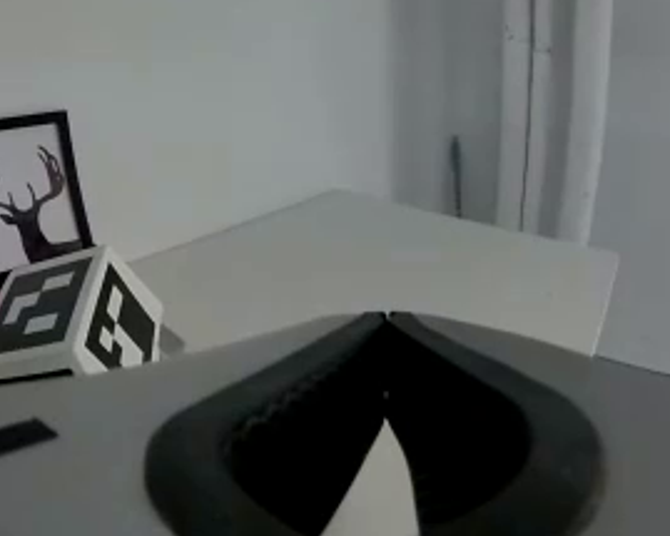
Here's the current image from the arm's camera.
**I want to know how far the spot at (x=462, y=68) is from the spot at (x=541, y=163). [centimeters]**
Straight line: 44.4 cm.

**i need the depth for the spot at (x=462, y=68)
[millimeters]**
The depth is 1029 mm.

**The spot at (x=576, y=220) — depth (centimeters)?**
It's 82.2 cm away.

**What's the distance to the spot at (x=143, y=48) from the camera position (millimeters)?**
It's 479 mm away.

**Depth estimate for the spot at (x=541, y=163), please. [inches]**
The camera is 32.7 in from the spot at (x=541, y=163).

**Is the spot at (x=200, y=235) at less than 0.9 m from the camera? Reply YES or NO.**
YES

